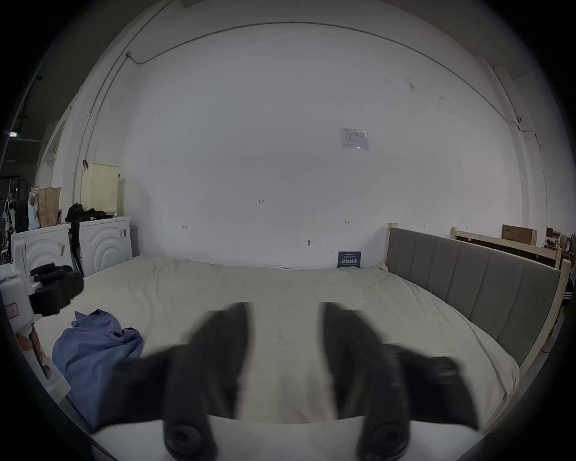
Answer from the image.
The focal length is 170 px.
### What's the distance to pixel (426,280) from the camera position, in centimetres? Return JSON.
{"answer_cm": 62.4}

### From the camera's viewpoint, is pixel (241,292) closer in than pixel (297,351)? Return JSON.
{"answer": false}

### Please tell me the depth of pixel (169,262) as seen from the camera. Measure in centimetres. Return JSON.
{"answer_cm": 103.9}

